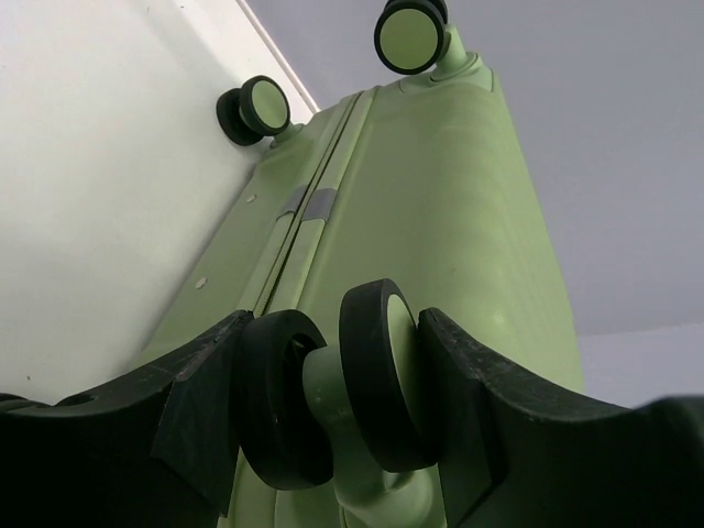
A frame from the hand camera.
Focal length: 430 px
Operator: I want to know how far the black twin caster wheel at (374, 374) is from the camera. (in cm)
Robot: 10.6 centimeters, roughly.
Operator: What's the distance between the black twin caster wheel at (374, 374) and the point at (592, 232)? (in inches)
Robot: About 28.5 inches, straight-line.
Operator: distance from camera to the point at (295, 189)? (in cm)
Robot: Close to 31.7 centimeters.
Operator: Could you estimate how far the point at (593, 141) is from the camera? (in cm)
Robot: About 57.7 centimeters.
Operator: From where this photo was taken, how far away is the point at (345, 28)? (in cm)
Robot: Somewhere near 51.6 centimeters.
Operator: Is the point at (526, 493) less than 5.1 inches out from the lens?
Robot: Yes.
